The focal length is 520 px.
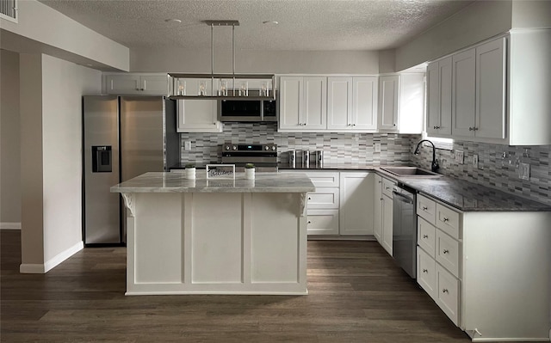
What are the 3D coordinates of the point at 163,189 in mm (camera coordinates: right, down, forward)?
(-872, 140, 4016)

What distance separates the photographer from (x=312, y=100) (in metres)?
6.63

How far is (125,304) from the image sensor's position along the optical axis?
4.12 meters

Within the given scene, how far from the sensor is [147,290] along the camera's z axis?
4371 millimetres

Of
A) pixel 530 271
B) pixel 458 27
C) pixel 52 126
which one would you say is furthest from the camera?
pixel 52 126

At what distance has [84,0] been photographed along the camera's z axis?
162 inches

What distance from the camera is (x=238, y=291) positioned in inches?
173

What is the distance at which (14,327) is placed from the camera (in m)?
3.67

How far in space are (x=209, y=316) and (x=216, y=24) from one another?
2669mm

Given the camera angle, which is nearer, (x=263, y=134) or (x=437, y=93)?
(x=437, y=93)

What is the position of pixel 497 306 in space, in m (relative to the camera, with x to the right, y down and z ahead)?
(1.47, 0.90, 3.44)

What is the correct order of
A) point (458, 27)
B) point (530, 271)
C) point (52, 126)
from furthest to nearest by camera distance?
1. point (52, 126)
2. point (458, 27)
3. point (530, 271)

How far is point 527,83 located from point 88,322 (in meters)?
3.50

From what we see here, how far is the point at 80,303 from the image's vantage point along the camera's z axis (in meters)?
4.16

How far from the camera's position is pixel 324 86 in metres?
6.62

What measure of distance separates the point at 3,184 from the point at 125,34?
9.98ft

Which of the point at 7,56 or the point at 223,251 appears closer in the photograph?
the point at 223,251

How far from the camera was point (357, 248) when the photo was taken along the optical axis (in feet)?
20.0

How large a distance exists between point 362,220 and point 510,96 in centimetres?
319

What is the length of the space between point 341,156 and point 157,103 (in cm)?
255

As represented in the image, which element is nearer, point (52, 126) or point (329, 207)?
point (52, 126)

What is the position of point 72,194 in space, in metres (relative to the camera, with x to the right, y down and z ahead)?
(-2.29, 0.26, 5.84)

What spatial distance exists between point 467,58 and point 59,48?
3.49 m
